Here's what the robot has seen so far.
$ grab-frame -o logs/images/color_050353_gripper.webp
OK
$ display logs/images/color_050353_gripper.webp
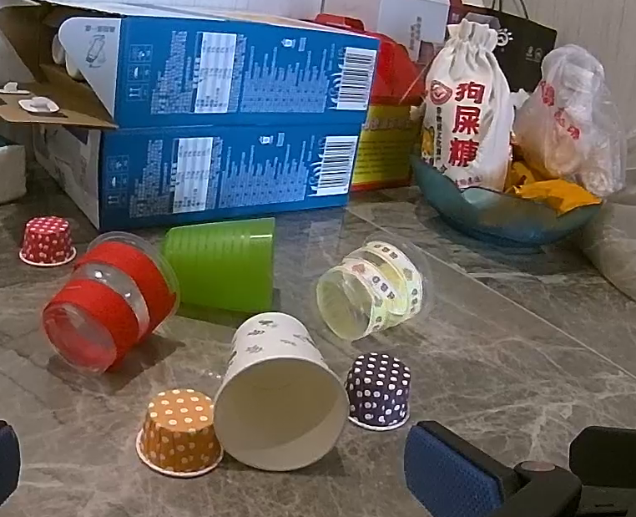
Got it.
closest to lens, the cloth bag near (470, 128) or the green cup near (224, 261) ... the green cup
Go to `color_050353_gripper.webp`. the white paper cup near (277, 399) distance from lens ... 31.1 cm
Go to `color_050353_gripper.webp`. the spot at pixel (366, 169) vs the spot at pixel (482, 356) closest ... the spot at pixel (482, 356)
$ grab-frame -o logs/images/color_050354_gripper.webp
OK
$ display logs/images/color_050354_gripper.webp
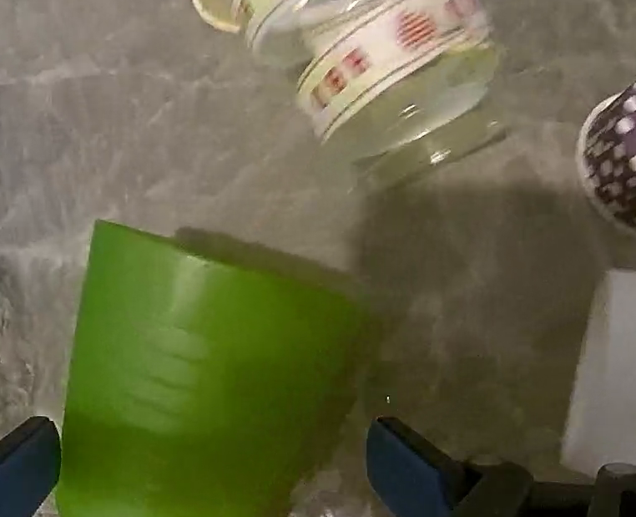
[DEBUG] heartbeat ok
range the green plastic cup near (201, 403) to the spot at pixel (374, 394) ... 6.9 cm
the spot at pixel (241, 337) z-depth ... 12.7 cm
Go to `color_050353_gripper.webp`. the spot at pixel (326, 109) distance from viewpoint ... 66.1 cm
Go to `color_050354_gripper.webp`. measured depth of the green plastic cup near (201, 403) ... 12.9 cm
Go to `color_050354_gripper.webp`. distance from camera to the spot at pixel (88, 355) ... 13.6 cm
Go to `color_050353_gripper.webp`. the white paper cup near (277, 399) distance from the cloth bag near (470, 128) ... 44.0 cm
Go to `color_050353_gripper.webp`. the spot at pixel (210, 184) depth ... 60.8 cm
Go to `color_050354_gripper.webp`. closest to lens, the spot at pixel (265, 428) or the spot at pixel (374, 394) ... the spot at pixel (265, 428)
